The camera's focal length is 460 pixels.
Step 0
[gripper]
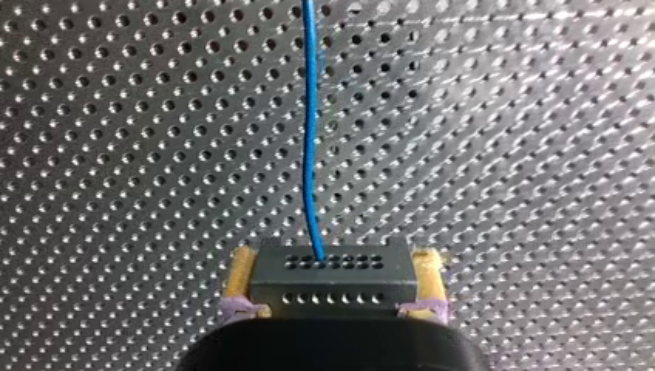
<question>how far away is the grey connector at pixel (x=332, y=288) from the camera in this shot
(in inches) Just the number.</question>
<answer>4.3</answer>
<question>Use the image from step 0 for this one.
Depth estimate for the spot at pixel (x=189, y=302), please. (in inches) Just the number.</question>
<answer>16.6</answer>
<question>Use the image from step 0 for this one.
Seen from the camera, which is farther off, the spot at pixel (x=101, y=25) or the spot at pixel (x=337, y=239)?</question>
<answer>spot at pixel (x=337, y=239)</answer>
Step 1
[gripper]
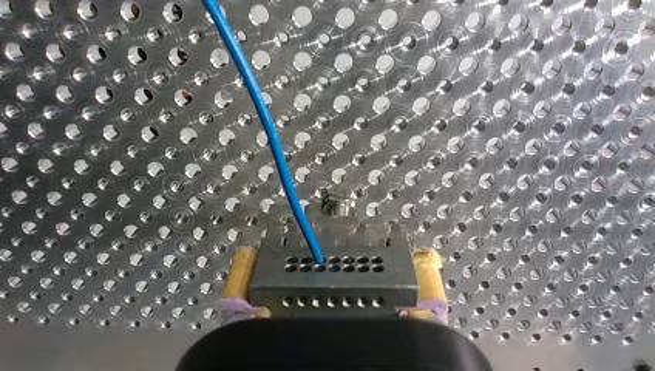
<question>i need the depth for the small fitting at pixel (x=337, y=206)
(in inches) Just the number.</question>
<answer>10.0</answer>
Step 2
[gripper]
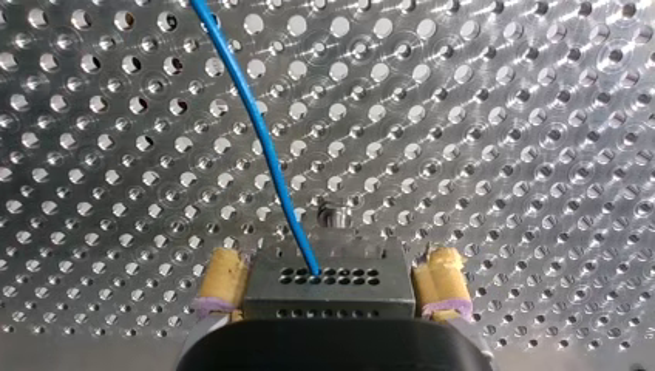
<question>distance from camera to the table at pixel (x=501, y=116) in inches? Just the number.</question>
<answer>9.2</answer>
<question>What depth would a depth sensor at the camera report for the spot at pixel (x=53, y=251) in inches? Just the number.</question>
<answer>10.8</answer>
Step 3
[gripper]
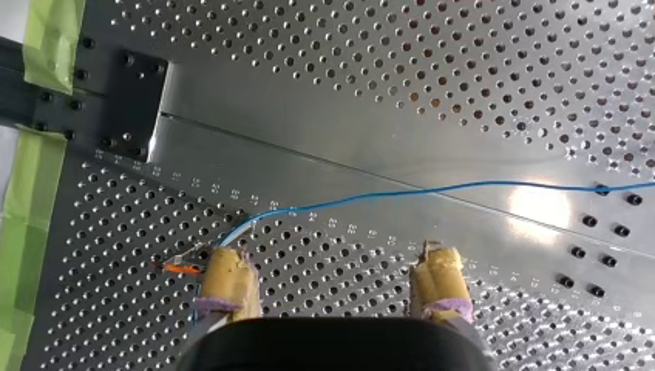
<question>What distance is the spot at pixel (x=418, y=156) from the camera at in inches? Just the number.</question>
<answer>17.1</answer>
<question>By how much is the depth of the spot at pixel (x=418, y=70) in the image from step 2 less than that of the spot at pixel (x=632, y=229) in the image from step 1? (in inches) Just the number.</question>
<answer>1.6</answer>
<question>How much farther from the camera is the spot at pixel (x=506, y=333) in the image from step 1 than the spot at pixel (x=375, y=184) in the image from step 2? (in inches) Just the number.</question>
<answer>1.9</answer>
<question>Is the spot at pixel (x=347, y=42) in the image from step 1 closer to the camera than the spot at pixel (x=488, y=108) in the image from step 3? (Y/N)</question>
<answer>Y</answer>
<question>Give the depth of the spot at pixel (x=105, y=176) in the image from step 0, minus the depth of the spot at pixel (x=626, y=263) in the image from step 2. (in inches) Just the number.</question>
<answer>3.8</answer>
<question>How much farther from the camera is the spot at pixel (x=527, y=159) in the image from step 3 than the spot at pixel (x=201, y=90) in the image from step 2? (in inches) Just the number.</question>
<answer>7.8</answer>
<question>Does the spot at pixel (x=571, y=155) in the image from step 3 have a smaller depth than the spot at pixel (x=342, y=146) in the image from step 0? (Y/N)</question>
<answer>N</answer>
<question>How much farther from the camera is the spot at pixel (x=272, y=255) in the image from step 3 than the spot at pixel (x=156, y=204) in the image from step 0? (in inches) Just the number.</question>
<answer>3.1</answer>
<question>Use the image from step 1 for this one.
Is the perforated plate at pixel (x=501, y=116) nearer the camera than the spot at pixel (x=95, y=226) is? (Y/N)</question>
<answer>Y</answer>
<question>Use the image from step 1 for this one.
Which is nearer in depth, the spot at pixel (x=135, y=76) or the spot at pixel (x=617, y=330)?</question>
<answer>spot at pixel (x=135, y=76)</answer>
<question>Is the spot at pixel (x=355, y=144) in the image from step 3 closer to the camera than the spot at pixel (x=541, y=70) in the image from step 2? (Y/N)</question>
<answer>N</answer>
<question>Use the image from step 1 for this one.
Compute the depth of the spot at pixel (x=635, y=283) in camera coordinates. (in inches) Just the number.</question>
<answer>11.0</answer>
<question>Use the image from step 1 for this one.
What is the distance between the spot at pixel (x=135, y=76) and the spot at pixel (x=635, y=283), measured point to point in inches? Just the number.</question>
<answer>12.0</answer>
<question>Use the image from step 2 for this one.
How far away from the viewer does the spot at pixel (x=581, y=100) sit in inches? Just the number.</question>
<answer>9.0</answer>
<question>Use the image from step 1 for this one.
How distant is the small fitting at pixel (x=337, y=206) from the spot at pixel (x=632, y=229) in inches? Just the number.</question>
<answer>6.6</answer>
